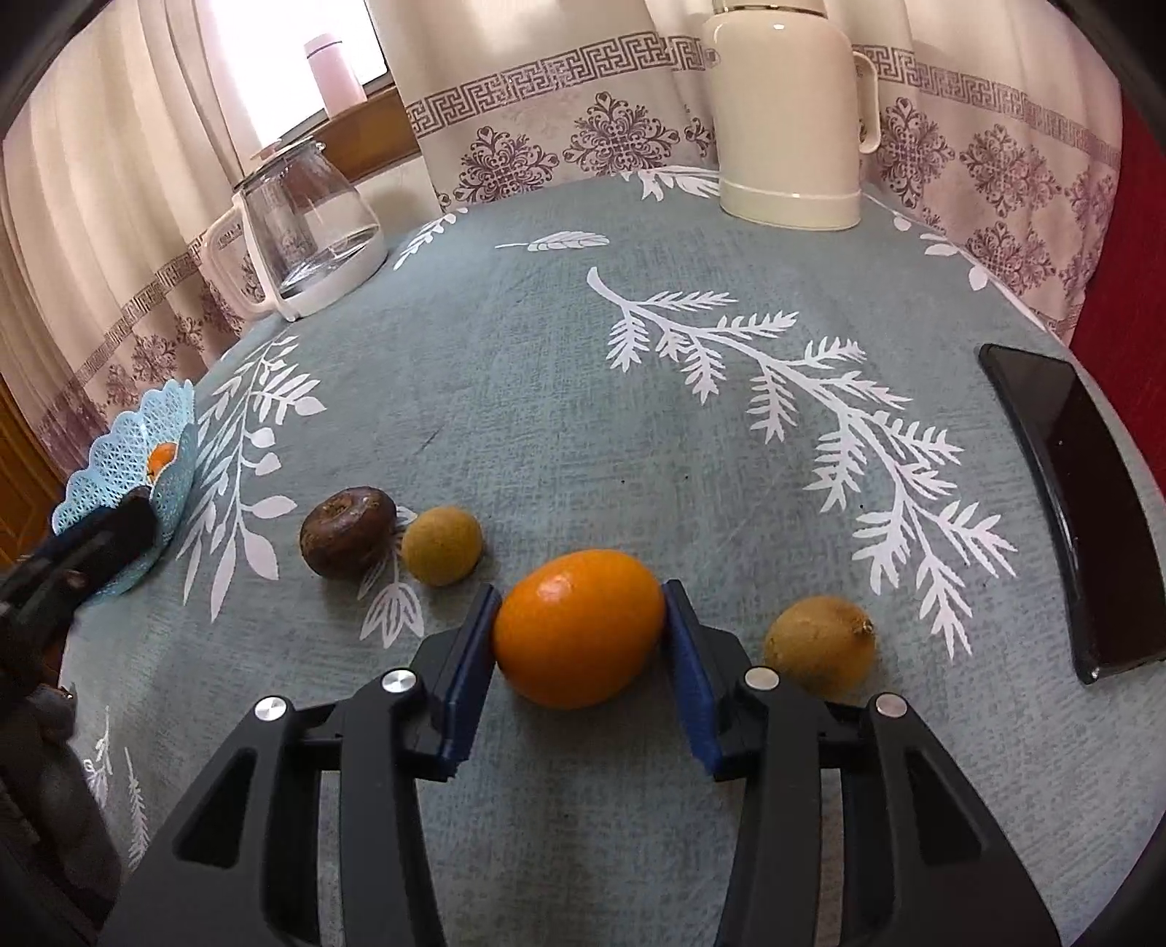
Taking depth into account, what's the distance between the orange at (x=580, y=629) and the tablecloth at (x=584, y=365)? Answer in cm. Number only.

14.1

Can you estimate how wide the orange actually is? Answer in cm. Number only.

4.3

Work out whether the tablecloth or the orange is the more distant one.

tablecloth

